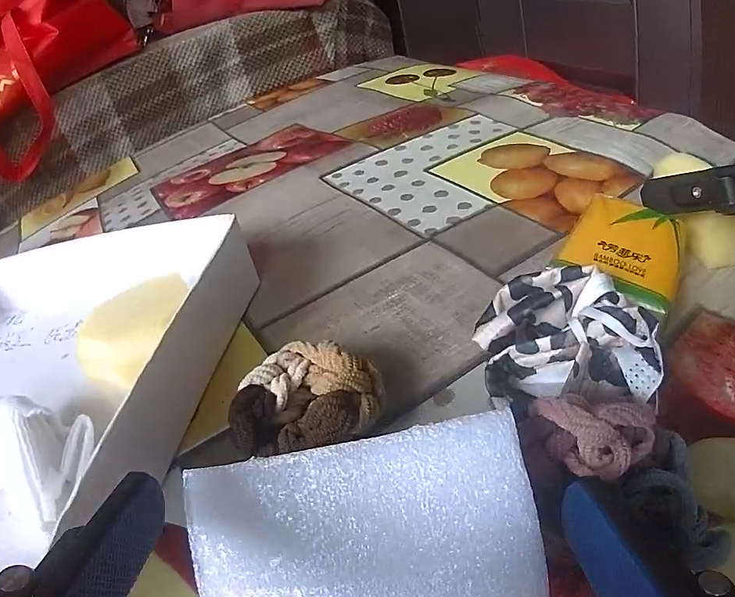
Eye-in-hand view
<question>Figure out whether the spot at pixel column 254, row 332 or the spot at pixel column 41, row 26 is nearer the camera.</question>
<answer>The spot at pixel column 254, row 332</answer>
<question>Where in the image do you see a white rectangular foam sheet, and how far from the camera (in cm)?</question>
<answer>column 363, row 532, 10.1 centimetres</answer>
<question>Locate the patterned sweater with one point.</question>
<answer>Can't see any patterned sweater</answer>
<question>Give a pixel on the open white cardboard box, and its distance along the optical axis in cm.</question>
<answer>column 180, row 346, 17.2 centimetres</answer>
